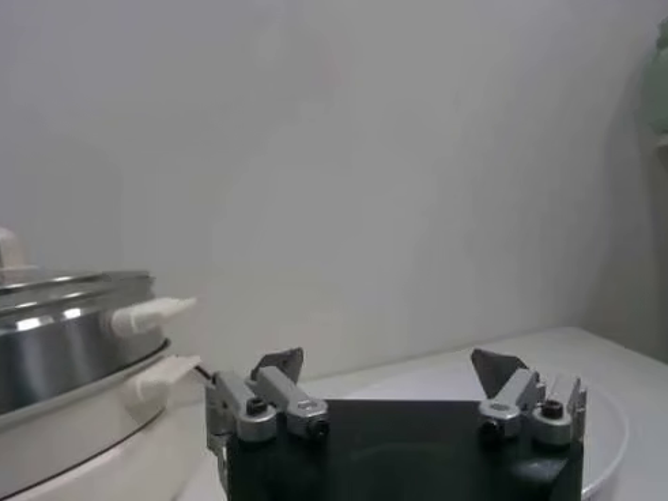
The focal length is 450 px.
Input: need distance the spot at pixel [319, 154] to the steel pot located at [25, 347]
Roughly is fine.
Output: 45 cm
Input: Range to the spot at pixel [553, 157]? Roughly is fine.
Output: 72 cm
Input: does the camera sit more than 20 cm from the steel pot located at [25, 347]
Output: yep
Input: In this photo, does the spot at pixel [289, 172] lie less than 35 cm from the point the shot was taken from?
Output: nope
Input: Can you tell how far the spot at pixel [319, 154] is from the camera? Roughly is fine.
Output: 68 cm
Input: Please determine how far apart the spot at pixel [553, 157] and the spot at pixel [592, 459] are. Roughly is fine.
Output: 53 cm
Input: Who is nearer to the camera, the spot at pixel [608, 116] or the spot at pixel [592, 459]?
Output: the spot at pixel [592, 459]
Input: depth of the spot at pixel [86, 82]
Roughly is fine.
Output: 63 cm
